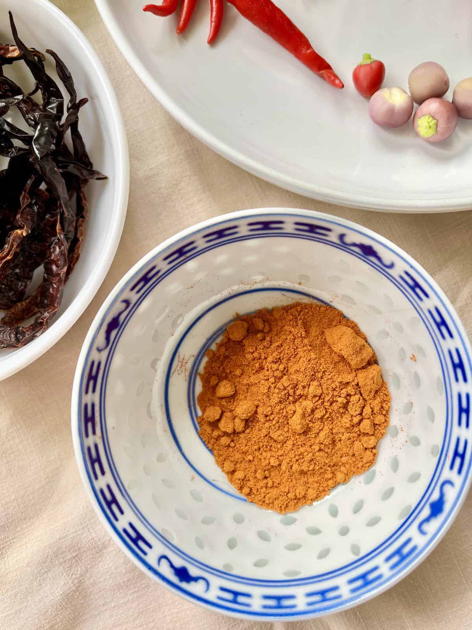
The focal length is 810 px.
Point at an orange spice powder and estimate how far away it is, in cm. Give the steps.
Location: (292, 404)
Edge pixels: (273, 508), (313, 302)
Size in the image = sqrt((313 - 273)^2 + (508 - 302)^2) = 210 px
Real size ≈ 6.9 cm
Distance = focal length * real size / size in the image = 810 * 6.9 / 210 = 26.6 cm
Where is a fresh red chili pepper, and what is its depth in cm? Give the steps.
Location: (368, 75)
Edge pixels: (364, 96), (370, 55)
Size in the image = sqrt((370 - 364)^2 + (96 - 55)^2) = 41 px
Real size ≈ 1.3 cm
Distance = focal length * real size / size in the image = 810 * 1.3 / 41 = 25.7 cm
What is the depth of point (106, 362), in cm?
25.1
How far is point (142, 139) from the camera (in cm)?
26.8
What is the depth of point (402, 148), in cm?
25.7
